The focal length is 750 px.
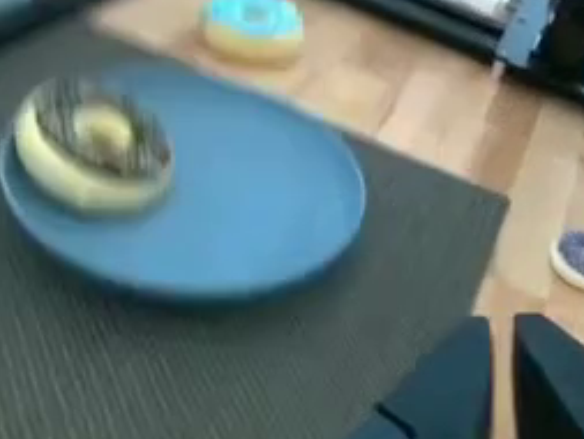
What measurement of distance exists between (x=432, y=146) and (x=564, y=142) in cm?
13.5

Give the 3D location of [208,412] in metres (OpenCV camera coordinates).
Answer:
(-0.035, 0.086, 0.348)

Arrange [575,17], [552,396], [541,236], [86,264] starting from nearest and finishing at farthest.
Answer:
[552,396] < [86,264] < [541,236] < [575,17]

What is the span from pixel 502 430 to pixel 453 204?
189mm

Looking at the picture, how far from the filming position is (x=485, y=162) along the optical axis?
56.0 cm

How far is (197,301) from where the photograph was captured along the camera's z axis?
393mm

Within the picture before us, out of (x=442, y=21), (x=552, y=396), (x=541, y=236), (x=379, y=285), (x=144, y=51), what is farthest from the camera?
(x=442, y=21)

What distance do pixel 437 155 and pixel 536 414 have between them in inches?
19.14

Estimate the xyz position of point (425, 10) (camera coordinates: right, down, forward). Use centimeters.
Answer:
(13.6, -21.3, 75.0)

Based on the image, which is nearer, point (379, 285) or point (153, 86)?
point (379, 285)

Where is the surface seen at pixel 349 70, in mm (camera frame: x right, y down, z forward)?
(50, -125, 632)

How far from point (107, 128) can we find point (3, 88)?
12.1 cm

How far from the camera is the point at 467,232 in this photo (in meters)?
0.48

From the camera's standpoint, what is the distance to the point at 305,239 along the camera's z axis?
17.29 inches

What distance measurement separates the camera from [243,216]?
44.7 centimetres

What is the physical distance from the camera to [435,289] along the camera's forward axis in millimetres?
435

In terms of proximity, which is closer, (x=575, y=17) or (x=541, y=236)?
(x=541, y=236)

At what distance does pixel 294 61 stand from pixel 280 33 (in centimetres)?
2.9

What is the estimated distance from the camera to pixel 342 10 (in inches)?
28.64

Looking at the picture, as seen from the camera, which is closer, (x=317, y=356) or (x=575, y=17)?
(x=317, y=356)

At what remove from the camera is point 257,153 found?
1.625 feet

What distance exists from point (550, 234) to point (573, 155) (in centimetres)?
12.9

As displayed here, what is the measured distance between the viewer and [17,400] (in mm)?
341
